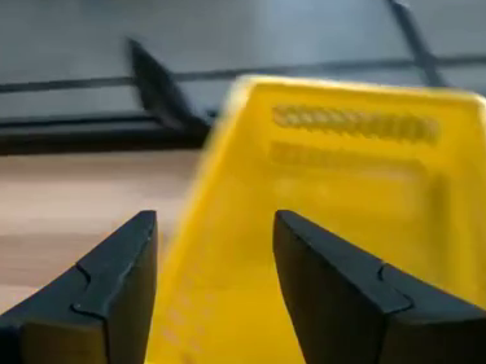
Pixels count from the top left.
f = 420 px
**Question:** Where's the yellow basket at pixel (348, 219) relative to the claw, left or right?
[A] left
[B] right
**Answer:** B

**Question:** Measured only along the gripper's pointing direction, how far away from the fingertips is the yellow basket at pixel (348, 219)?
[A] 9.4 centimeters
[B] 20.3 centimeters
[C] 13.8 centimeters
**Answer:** A

